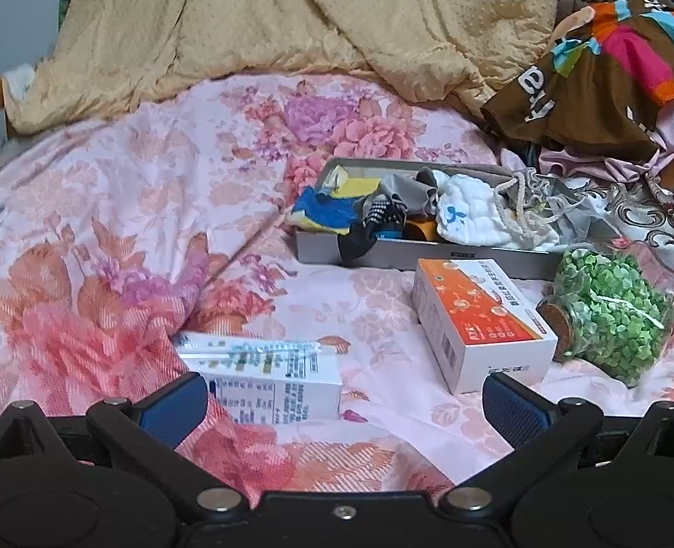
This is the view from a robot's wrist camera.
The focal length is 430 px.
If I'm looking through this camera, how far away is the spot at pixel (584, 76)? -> Around 573 mm.
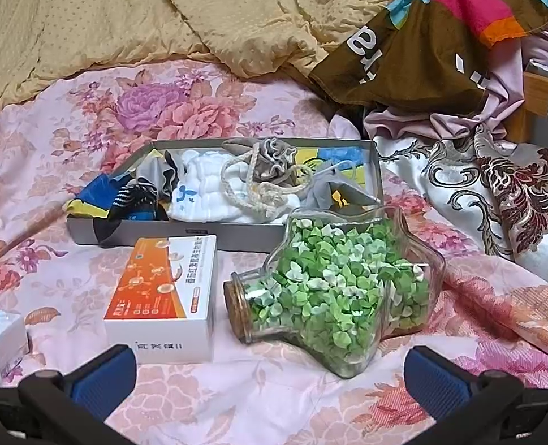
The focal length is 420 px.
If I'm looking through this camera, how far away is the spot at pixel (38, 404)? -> Around 69 mm.
